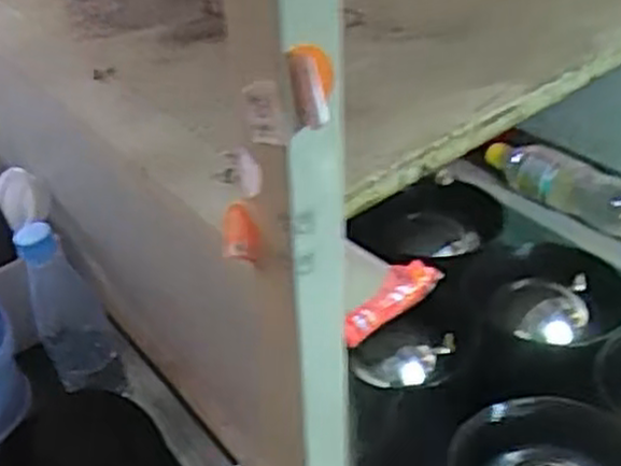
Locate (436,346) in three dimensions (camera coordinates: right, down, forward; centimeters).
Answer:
(9.9, 9.1, 65.9)

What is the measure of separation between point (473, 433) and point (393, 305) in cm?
18.7

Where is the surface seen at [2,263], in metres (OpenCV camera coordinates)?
(-0.314, 0.030, 0.805)

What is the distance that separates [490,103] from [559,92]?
0.071 metres

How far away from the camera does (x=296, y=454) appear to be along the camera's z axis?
659mm

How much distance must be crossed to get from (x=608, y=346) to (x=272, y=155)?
386 millimetres

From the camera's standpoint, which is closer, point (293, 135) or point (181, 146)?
point (293, 135)

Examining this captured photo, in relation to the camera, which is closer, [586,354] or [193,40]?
[586,354]

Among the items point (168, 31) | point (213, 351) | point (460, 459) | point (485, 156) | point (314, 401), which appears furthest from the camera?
point (485, 156)

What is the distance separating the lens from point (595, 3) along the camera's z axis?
74.7 cm

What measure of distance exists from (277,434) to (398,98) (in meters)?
0.280

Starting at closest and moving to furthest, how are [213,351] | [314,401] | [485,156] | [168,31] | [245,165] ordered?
[245,165] < [314,401] < [213,351] < [168,31] < [485,156]

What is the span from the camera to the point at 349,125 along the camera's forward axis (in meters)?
0.602

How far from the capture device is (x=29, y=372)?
84.6 centimetres

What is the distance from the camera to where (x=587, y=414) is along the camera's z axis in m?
0.580

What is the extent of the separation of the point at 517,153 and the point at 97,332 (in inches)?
24.08

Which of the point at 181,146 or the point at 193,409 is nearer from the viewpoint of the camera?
the point at 181,146

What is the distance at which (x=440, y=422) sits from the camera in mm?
682

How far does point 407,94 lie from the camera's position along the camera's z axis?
0.631 meters

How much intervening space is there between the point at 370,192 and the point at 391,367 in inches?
6.38

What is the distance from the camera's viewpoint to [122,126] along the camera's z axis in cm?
63.7

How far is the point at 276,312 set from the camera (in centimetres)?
58.1

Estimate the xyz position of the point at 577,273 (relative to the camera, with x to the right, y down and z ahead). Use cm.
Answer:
(22.0, 3.6, 70.9)
